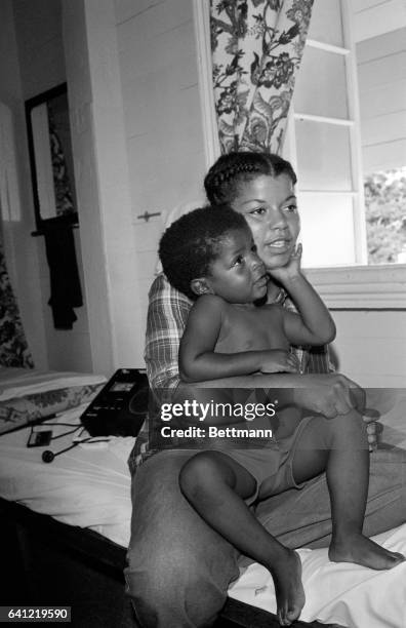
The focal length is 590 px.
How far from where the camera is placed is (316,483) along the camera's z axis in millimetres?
1042

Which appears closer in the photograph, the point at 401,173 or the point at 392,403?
the point at 392,403

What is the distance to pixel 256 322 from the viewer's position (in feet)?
3.74

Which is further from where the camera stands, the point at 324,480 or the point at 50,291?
the point at 50,291

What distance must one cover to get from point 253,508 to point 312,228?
4.57ft

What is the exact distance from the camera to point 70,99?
285cm

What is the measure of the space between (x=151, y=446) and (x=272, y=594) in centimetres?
33

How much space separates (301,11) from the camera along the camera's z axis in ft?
6.22

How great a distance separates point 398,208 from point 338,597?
4365 mm

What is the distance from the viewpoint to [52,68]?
332cm

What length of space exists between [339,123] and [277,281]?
130cm

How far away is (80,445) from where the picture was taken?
1772 millimetres

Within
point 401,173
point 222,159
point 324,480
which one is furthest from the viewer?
point 401,173

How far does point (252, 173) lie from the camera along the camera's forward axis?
1186 millimetres

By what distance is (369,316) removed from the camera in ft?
6.57

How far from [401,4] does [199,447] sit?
2151 mm

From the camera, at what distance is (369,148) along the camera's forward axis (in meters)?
3.88

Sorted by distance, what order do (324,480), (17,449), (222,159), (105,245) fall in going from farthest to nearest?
1. (105,245)
2. (17,449)
3. (222,159)
4. (324,480)

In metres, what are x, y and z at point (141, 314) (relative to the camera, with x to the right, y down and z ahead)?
(-0.29, 0.00, 2.82)

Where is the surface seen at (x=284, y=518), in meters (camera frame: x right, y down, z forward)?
(0.14, 0.36, 1.04)

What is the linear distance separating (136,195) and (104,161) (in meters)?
0.21

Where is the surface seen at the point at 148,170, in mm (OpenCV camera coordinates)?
(-252, -656, 2713)
